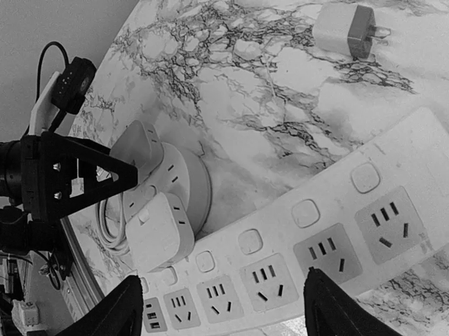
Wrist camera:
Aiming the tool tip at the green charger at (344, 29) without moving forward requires 9.4 cm right and 11.6 cm up.
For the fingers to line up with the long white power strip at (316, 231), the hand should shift 5.7 cm right.
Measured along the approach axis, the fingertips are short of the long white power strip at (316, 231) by 4.0 cm.
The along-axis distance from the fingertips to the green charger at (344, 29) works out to 11.4 cm.
